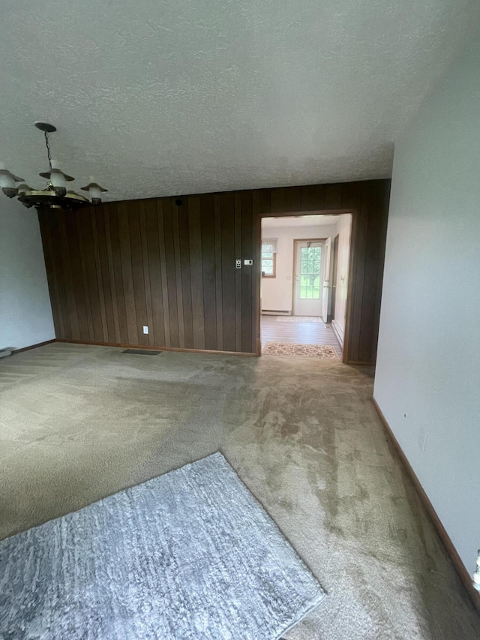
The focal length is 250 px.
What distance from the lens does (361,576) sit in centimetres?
108

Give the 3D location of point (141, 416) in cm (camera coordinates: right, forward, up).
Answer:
(-91, 232, -88)

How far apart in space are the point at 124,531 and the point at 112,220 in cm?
414

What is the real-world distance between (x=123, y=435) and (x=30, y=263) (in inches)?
156

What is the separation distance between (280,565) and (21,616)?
1018mm

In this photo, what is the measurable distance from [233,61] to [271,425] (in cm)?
243

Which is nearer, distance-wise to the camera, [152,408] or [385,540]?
[385,540]

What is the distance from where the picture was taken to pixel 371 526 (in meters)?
1.29

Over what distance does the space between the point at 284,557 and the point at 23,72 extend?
2.80 metres

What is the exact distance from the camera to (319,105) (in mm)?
1681

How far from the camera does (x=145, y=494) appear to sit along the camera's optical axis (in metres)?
1.49

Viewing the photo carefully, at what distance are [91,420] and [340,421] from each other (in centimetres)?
220

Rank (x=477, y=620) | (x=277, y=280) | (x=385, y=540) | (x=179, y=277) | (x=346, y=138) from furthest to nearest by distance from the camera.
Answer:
(x=277, y=280) > (x=179, y=277) > (x=346, y=138) > (x=385, y=540) > (x=477, y=620)

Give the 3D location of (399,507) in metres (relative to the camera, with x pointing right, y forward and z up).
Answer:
(0.88, 1.40, -1.04)

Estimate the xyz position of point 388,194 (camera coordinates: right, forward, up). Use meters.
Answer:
(1.81, 3.09, 1.53)

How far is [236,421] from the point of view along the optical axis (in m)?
2.23

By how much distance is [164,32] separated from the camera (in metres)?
1.16

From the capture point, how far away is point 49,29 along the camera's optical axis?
1.13 meters

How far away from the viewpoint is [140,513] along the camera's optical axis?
53.8 inches

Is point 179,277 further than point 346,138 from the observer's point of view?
Yes

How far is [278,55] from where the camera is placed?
1.28 m

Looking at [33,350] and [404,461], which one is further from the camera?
[33,350]

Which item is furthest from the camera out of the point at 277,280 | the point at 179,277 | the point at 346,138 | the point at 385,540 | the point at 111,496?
the point at 277,280
